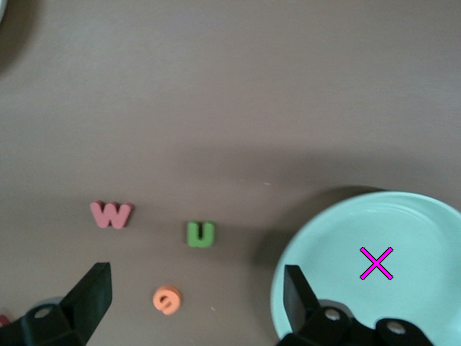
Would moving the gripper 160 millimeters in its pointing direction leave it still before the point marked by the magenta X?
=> No
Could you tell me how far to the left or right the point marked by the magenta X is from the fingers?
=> 163 millimeters to the right
